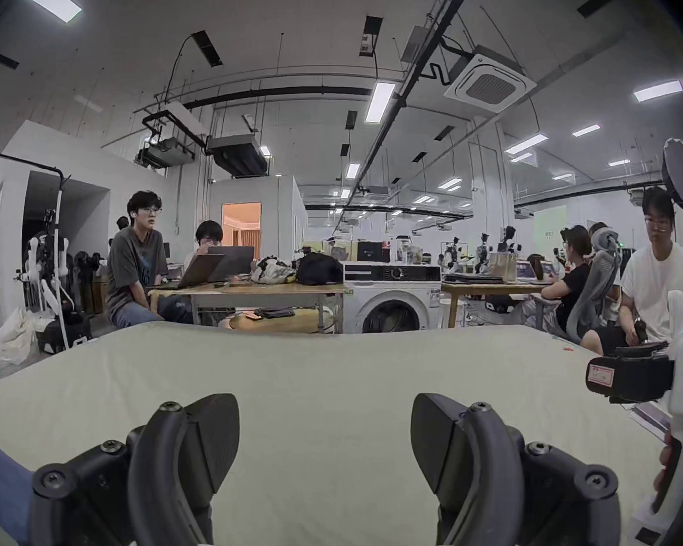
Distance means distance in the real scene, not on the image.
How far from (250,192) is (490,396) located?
20.946 ft

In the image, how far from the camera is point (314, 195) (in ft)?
26.790

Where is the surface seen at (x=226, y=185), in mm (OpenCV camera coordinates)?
(-3018, -2387, 5554)

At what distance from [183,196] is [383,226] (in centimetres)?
632.4

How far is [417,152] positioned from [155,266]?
907.8 centimetres

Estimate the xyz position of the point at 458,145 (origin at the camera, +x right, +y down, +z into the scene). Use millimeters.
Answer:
(3398, -3694, 5700)

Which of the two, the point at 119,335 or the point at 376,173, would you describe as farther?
the point at 376,173

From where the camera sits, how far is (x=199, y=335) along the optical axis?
0.818 m

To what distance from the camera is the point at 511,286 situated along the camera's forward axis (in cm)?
131.9

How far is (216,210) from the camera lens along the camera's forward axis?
5.550 meters

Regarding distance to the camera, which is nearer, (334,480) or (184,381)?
(334,480)

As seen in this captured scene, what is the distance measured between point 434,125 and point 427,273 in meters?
7.145

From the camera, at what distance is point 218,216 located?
558.9 cm

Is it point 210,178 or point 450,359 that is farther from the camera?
point 210,178

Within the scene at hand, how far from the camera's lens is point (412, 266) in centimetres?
129.5

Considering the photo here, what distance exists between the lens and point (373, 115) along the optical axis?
11.826 ft

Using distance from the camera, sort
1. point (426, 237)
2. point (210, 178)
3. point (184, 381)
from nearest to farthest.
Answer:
point (184, 381) → point (210, 178) → point (426, 237)

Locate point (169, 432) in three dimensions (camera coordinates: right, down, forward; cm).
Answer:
(-6.7, 6.2, 6.1)

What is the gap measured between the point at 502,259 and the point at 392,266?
849 millimetres

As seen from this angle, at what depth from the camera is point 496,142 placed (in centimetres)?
535.4

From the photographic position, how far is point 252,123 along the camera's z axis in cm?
581.9

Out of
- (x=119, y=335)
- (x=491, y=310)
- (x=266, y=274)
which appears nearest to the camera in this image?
(x=119, y=335)

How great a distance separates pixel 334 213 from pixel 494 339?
776.1cm
